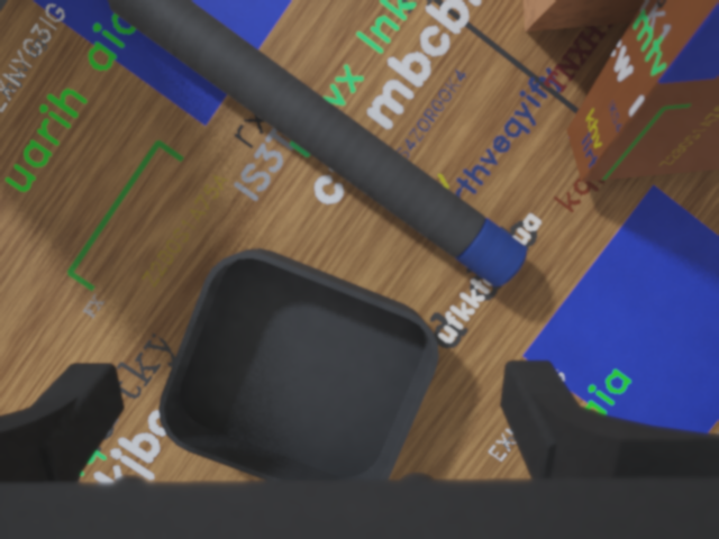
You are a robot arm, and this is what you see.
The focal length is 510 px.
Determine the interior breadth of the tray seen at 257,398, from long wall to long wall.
5.3 cm
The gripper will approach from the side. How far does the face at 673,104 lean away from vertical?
27 degrees
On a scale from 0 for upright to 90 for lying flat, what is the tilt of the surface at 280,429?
90 degrees
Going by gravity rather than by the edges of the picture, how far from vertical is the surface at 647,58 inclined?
0 degrees
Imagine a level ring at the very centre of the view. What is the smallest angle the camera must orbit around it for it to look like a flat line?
84 degrees
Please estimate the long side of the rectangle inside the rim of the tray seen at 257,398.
6.1 cm
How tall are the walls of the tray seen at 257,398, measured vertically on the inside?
1.3 cm
